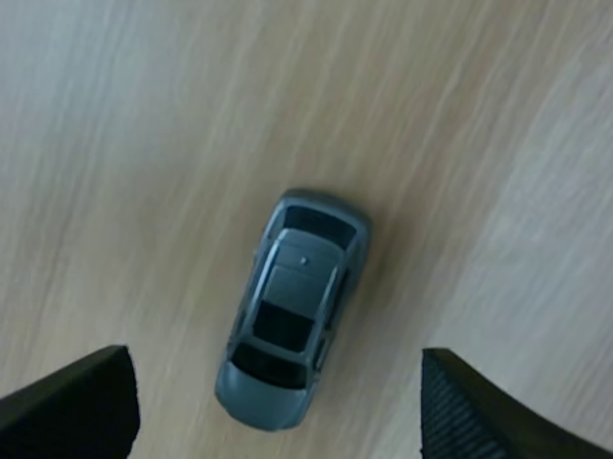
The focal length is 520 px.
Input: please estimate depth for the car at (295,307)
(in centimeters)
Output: 12.8 centimeters
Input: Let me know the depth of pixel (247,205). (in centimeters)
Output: 14.3 centimeters
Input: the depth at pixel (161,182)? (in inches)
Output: 5.6 inches
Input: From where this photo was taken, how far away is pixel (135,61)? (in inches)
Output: 5.3 inches
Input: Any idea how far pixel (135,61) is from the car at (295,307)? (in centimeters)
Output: 7.6 centimeters
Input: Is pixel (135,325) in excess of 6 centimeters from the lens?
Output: yes
